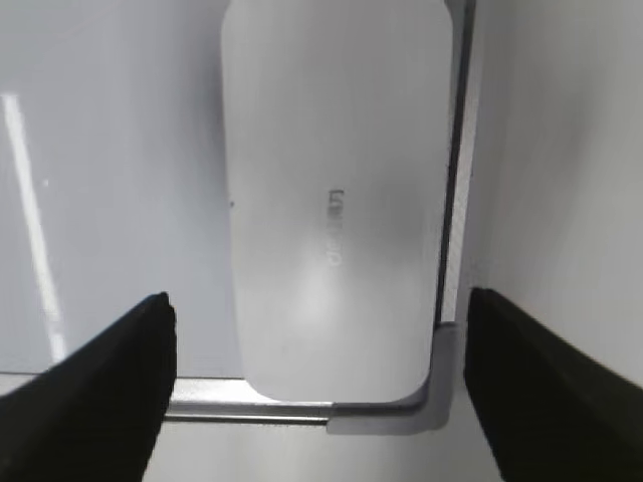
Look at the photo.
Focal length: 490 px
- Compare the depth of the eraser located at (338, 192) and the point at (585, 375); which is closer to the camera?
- the point at (585, 375)
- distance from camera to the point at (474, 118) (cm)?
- 17.8cm
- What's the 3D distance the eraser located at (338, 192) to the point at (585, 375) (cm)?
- 8.5cm
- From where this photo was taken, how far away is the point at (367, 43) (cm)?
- 13.7cm
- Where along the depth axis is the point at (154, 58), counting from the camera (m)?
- 0.172m
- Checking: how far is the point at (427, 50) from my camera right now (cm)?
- 14.1cm
